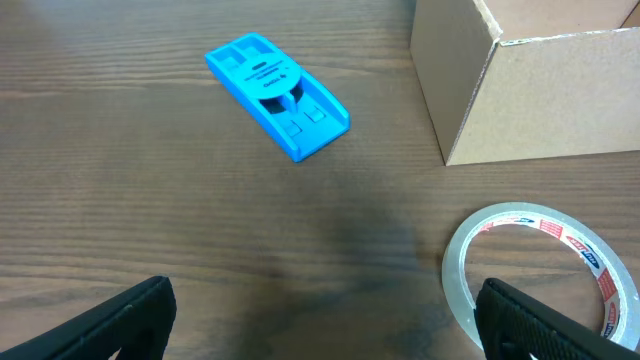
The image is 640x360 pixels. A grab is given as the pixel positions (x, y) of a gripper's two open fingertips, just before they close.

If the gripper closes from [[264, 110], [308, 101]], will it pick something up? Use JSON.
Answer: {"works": false, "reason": "too_narrow"}

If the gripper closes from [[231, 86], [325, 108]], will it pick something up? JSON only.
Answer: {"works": false, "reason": "too_narrow"}

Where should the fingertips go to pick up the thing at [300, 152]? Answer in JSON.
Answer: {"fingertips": [[225, 116], [324, 78]]}

